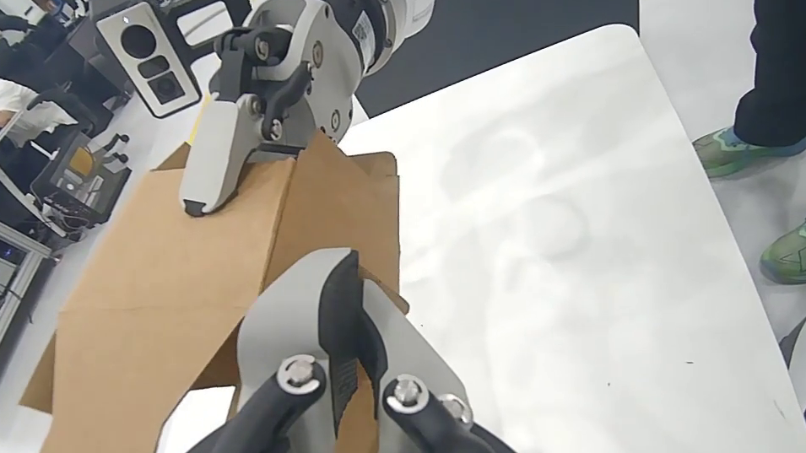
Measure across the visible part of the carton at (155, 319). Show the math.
Actual span: about 20.6 cm
Opposite edges: (26, 406), (394, 161)
Apparent span = sqrt((394 - 26)^2 + (406 - 161)^2) = 442 px
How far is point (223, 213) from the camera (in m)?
0.165
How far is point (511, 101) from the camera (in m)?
0.463
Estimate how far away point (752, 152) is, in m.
0.867
